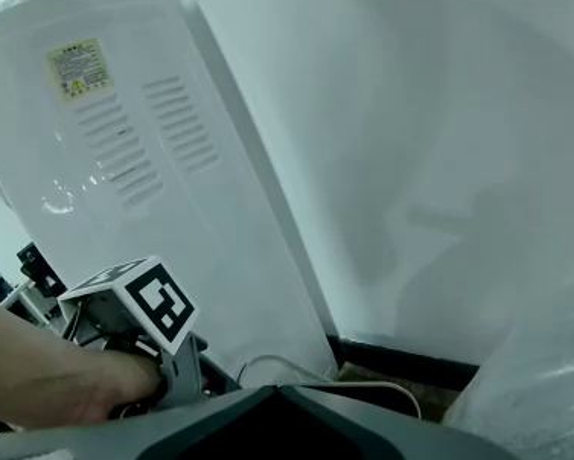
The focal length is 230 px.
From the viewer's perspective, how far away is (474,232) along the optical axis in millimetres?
216

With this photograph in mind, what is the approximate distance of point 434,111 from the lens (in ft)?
0.639

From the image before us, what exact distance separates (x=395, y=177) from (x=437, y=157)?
2.01 inches

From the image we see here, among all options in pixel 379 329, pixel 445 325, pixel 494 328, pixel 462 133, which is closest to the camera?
pixel 462 133

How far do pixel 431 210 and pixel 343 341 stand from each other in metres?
0.341

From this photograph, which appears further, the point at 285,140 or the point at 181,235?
the point at 285,140

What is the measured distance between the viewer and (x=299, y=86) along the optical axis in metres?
0.261

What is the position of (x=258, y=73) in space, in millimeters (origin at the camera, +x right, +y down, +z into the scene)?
(-36, -203, 279)

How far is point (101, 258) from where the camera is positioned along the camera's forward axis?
196mm

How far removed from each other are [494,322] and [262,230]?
353 mm

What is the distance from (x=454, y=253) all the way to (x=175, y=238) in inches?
12.95

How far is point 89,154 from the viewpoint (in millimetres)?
187

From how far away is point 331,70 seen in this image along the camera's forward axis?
0.758ft

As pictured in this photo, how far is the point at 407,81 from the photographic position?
0.642 feet

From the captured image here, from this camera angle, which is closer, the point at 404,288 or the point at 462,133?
the point at 462,133

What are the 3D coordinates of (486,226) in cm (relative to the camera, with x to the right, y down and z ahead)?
(21.3, -1.3, 20.5)

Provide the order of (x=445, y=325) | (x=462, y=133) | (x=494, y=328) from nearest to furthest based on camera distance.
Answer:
(x=462, y=133) < (x=494, y=328) < (x=445, y=325)

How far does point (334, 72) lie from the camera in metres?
0.231

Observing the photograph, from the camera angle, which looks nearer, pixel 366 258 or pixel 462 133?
pixel 462 133

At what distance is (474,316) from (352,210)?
22.6cm

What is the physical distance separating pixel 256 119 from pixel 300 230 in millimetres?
180

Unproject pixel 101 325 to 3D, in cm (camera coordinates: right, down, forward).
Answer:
(-13.4, 6.2, 12.7)

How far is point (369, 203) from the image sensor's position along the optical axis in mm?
284
